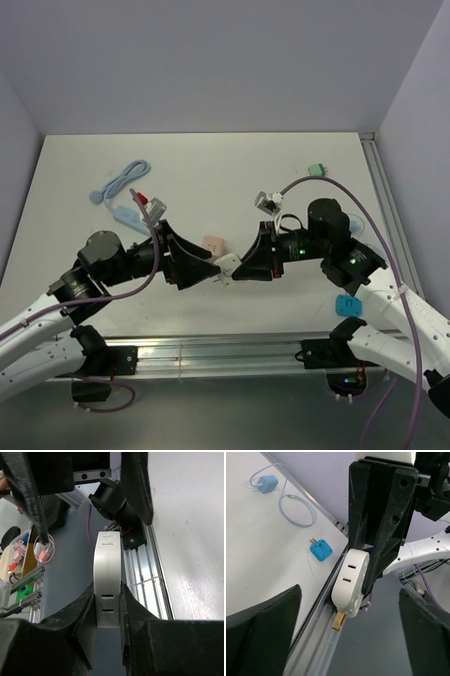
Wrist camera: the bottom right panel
**What's the distance from the claw tips to the blue plug at (320, 550)?
A: 128 cm
B: 43 cm
C: 220 cm
D: 75 cm**
B

**Estimate the camera's range to the white adapter at (350, 578).
A: 16 cm
B: 34 cm**
A

